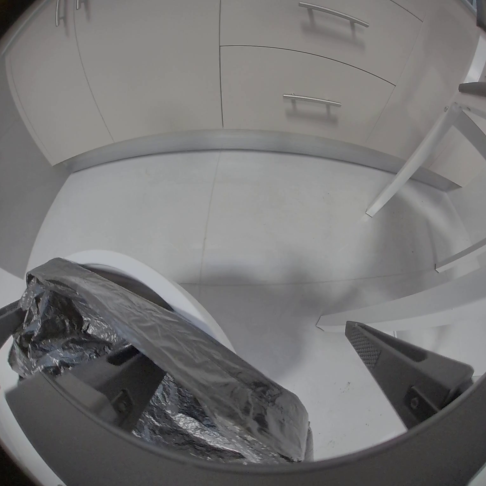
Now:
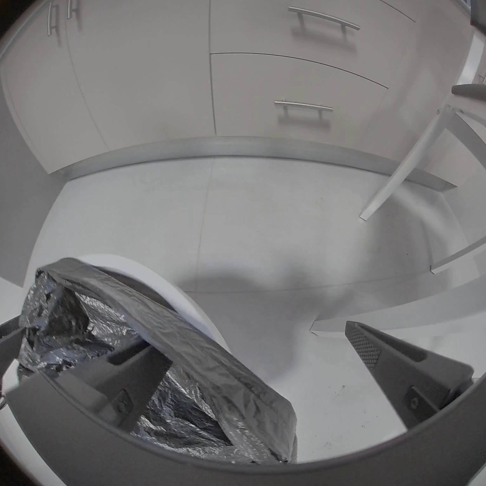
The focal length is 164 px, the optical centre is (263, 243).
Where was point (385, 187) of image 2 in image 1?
[391, 184]
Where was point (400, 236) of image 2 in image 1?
[406, 233]
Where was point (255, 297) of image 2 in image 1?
[261, 291]
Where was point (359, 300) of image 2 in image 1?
[365, 296]
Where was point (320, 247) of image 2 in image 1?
[327, 242]
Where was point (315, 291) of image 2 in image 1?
[321, 286]
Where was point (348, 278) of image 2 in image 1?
[354, 274]
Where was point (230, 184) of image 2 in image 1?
[237, 178]
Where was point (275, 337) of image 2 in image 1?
[281, 331]
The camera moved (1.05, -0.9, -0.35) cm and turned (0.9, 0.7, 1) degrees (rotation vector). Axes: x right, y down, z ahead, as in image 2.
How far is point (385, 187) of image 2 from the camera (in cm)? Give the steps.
In image 1: (391, 184)
Lens distortion: too large to triangulate
Depth by eye ≈ 34.8 cm
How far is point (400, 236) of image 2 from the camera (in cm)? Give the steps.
In image 1: (406, 233)
Lens distortion: too large to triangulate
Depth by eye ≈ 45.5 cm
